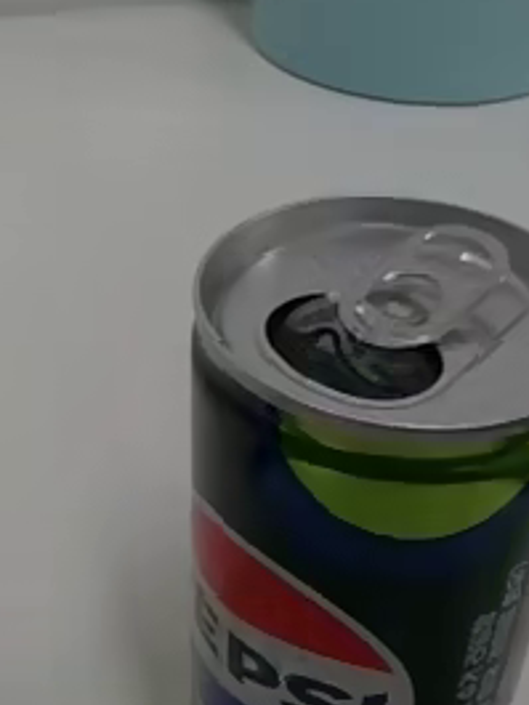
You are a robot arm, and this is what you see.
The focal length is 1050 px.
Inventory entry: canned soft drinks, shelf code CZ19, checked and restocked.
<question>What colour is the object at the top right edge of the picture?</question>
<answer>It is a muted blue-green, like teal.</answer>
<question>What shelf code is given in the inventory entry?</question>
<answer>The shelf code is CZ19.</answer>
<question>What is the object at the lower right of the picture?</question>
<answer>An opened Pepsi can</answer>
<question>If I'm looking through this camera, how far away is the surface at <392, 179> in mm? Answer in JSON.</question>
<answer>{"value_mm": 381}</answer>
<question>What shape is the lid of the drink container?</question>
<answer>Round</answer>
